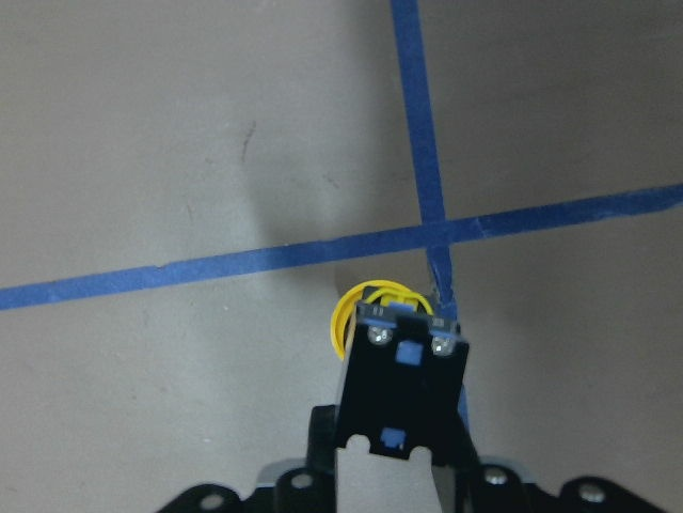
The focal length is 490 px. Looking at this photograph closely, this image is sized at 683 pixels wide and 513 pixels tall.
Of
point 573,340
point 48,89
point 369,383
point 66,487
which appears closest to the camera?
point 369,383

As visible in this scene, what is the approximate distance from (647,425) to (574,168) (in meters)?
0.127

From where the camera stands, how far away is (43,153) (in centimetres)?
20.4

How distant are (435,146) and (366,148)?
2.8cm

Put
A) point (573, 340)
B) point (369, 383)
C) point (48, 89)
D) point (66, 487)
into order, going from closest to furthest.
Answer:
1. point (369, 383)
2. point (48, 89)
3. point (573, 340)
4. point (66, 487)

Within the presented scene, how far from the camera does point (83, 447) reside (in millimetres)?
239

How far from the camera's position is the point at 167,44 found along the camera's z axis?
7.55 inches

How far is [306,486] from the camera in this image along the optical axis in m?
0.110

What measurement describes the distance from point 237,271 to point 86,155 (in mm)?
77

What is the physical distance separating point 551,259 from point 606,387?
67 millimetres

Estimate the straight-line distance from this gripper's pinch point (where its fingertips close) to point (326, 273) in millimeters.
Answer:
77

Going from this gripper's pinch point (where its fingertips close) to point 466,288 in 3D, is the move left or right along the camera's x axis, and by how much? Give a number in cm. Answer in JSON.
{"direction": "right", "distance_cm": 4.0}

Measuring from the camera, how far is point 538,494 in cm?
11.5

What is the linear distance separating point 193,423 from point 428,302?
0.408 ft

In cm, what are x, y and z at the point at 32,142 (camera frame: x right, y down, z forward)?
(-12.8, -4.8, 20.3)

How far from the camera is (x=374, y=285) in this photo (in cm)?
20.7

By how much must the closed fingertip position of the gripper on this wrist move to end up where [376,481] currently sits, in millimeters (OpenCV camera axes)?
(3, 50, 79)

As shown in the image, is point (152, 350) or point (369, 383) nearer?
point (369, 383)

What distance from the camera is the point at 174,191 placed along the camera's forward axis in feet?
0.677

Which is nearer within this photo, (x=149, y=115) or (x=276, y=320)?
(x=149, y=115)

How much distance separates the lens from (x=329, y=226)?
0.208 m

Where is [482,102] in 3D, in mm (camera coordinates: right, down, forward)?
(54, -61, 194)

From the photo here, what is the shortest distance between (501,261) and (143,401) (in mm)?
175

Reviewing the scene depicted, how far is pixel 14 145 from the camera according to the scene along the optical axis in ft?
0.667

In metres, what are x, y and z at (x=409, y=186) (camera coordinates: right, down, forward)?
(0.027, -0.030, 0.203)

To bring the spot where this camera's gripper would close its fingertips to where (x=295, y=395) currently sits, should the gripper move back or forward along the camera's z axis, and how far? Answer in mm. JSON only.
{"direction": "forward", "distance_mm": 69}

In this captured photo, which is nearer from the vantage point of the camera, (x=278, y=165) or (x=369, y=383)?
(x=369, y=383)
